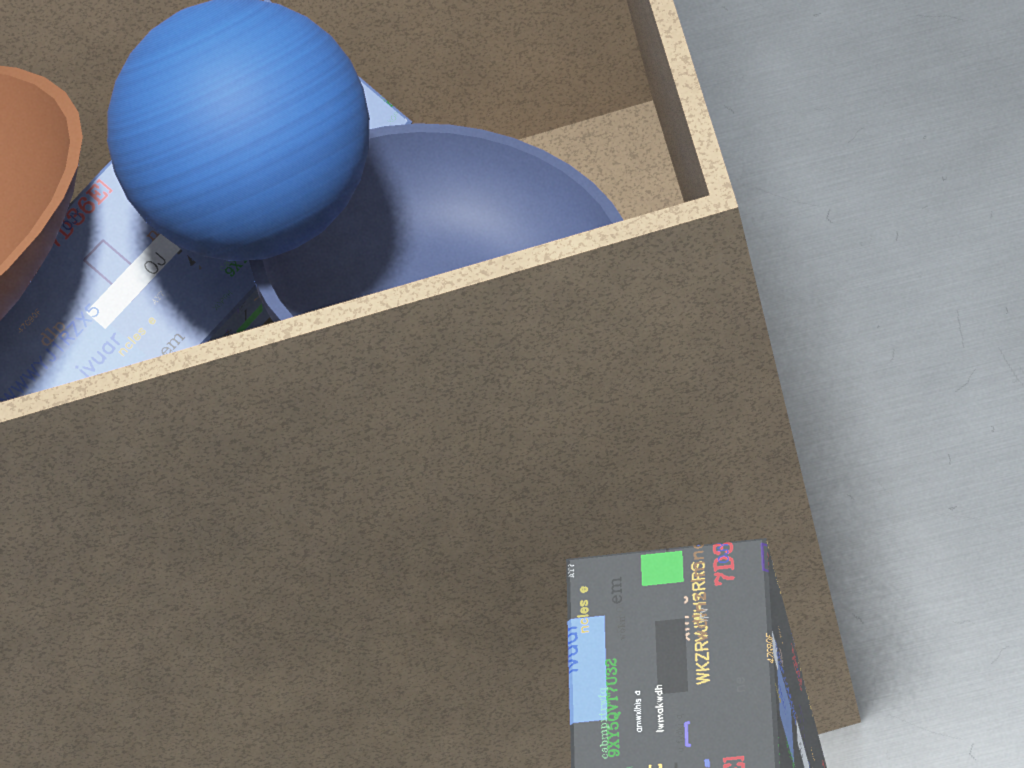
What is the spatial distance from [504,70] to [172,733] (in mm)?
230

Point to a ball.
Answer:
[238, 129]

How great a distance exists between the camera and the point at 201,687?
30.09 inches

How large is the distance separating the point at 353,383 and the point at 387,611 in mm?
88

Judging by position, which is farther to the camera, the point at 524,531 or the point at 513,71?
the point at 513,71

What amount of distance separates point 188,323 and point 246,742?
0.096 metres

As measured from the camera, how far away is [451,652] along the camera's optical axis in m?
0.775

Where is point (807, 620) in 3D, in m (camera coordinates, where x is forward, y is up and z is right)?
(0.798, -0.054, 0.067)

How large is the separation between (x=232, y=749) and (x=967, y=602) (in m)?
0.188

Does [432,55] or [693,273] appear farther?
[432,55]

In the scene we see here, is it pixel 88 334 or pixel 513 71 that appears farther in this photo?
pixel 513 71

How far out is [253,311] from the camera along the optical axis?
2.689ft

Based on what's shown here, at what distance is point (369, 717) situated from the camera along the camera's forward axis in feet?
2.595

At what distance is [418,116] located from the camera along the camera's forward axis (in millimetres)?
934

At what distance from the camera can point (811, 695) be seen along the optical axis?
828mm

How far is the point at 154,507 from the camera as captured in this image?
27.66 inches

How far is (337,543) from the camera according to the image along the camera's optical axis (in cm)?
72.8

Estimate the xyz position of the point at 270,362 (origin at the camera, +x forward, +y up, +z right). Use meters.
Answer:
(0.670, 0.004, -0.046)
